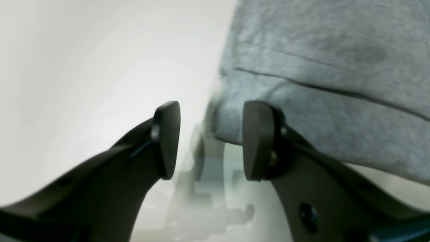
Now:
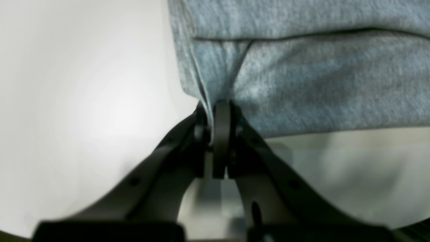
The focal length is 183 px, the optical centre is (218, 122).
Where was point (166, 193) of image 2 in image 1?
on the gripper
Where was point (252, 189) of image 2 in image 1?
on the gripper
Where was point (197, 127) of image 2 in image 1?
on the gripper
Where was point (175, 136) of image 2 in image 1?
on the gripper
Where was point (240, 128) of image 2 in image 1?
on the gripper
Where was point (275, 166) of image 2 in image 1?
on the gripper
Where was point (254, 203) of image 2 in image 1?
on the gripper
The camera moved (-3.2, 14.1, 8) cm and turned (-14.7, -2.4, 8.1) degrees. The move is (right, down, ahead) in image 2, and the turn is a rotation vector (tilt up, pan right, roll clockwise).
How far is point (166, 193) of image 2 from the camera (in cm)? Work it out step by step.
Same point in image 1: it moves with the camera, so can't triangulate
Depth by eye ≈ 7.3 cm
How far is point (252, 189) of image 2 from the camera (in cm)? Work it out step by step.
Same point in image 1: it moves with the camera, so can't triangulate
Depth by eye ≈ 8.1 cm
